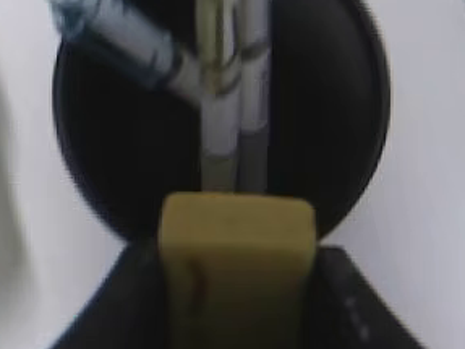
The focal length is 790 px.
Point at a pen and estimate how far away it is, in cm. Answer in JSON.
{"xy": [94, 18], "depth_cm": 17.5}
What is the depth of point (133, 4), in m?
0.19
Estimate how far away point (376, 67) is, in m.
0.20
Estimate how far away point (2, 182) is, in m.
0.28
